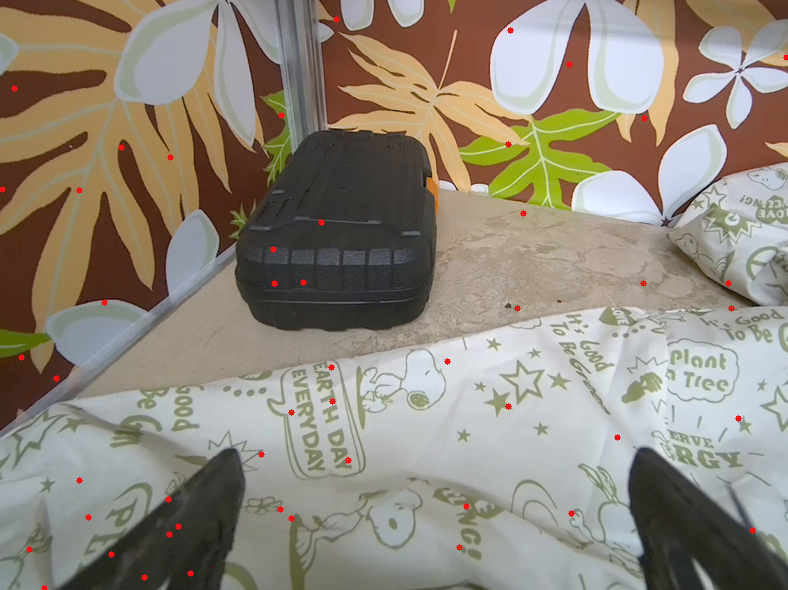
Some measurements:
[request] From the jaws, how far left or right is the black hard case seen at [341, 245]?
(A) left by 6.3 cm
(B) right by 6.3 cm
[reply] A
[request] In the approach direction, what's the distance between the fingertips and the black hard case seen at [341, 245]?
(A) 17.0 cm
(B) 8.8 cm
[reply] A
